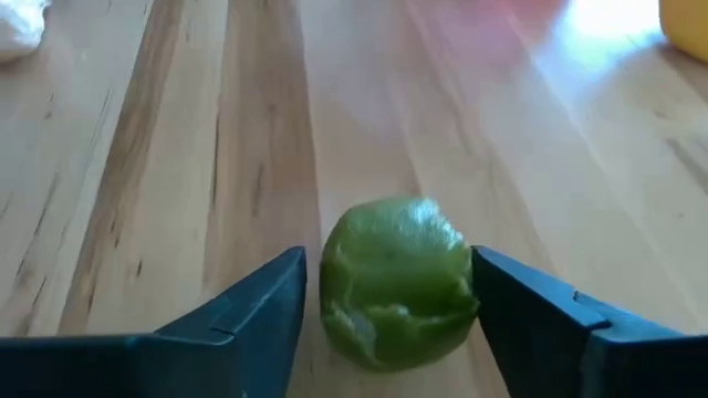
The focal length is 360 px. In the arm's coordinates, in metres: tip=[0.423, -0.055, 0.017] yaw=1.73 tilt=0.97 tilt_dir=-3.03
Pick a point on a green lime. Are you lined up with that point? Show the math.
Green lime: pixel (398, 281)
Going straight down, the gripper lands at: (395, 261)
Gap right in the picture ≈ -0.002 m
Gap up in the picture ≈ -0.013 m
Picture right, in the arm's axes = (cos(yaw), sin(yaw)) = (cos(1.73), sin(1.73)) = (-0.159, 0.987)
Picture up, in the arm's axes = (-sin(yaw), cos(yaw)) = (-0.987, -0.159)
Move = gap right × picture right + gap up × picture up = -0.002 × (-0.159, 0.987) + (-0.013) × (-0.987, -0.159) = (0.013, 0.000) m
Goal = tip + move = (0.423, -0.055) + (0.013, 0.000) = (0.436, -0.055) m
Distance to move = √(0.013² + 0.000²) = 0.013 m
Lined up (within 0.02 m)? 0.013 < 0.02, so yes
